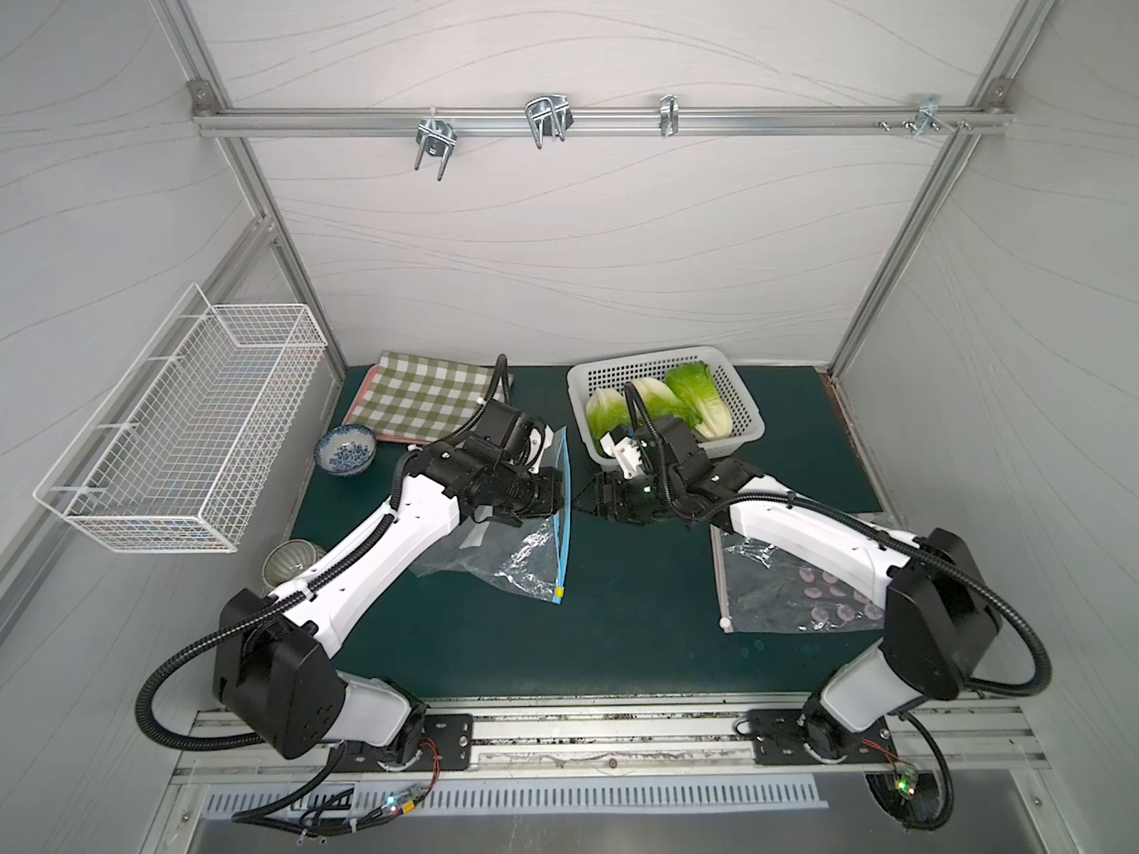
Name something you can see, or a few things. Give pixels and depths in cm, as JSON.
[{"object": "blue white porcelain bowl", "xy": [347, 450], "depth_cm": 107.1}, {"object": "green checkered cloth", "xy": [411, 398], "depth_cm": 117.6}]
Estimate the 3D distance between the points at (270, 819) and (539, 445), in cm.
58.9
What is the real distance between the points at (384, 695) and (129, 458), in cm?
41.8
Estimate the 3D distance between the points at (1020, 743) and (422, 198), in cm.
128.4
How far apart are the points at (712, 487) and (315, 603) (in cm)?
43.0
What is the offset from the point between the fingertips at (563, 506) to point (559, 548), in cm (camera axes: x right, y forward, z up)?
-0.5, -2.1, -5.9
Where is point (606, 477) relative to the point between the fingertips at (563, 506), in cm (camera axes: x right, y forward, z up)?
6.1, -5.9, 5.1
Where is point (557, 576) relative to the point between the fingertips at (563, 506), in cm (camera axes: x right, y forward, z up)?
-0.8, -3.1, -9.8
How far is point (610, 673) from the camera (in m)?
0.821
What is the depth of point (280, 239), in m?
0.966
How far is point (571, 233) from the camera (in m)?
1.006
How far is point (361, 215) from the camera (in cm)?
96.2
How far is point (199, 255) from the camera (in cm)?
79.0
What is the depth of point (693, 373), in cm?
108.3
